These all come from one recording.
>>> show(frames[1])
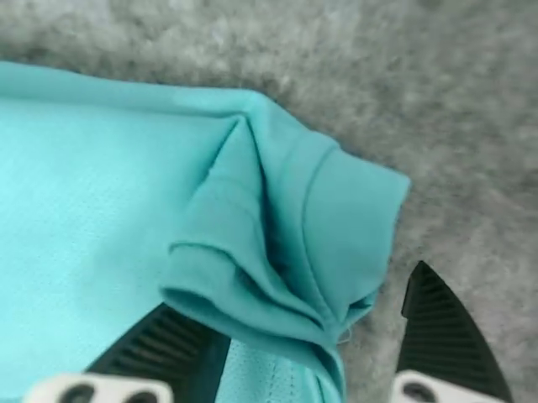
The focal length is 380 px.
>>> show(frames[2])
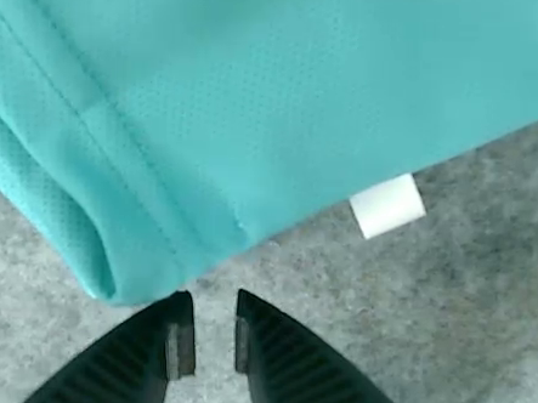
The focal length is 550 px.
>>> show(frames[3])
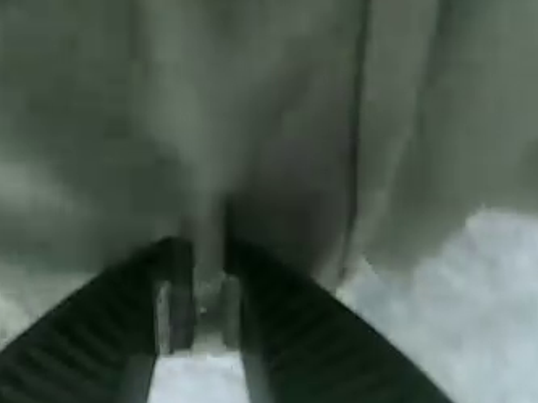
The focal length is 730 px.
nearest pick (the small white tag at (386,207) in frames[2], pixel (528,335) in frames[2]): The small white tag at (386,207) in frames[2]
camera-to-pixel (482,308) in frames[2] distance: 15.7cm
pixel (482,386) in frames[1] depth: 7.5cm
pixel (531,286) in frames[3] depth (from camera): 17.1cm
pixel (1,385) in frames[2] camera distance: 13.7cm
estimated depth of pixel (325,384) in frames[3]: 9.8cm
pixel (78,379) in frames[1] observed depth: 7.1cm
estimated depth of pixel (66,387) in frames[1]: 6.9cm
